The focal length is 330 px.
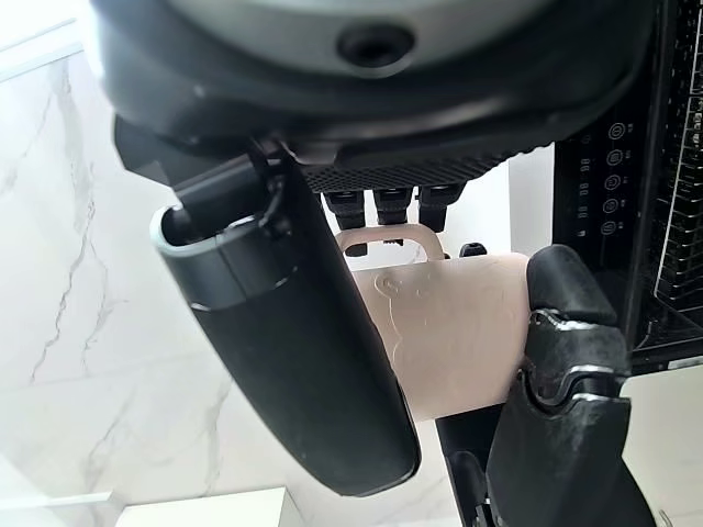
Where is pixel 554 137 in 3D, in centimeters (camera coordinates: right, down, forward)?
(3.8, -2.5, 6.3)

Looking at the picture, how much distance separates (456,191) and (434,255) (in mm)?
54

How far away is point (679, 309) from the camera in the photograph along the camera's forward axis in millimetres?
404

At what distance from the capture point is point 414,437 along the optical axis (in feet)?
0.336

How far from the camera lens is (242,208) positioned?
0.219 feet

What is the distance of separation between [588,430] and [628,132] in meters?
0.334

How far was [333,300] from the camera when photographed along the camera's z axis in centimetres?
7.7

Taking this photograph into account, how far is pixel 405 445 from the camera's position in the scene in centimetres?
9.6

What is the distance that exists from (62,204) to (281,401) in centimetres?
101.9

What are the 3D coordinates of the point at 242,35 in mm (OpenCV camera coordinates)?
(-15, -33, 46)

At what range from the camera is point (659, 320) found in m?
0.412

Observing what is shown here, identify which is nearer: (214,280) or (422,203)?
(214,280)

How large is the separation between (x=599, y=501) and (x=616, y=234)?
1.109 feet

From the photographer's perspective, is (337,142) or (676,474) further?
(676,474)

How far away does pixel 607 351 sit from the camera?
11.6 cm

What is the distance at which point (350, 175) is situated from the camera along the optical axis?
0.079 metres

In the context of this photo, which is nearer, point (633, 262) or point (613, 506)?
point (613, 506)
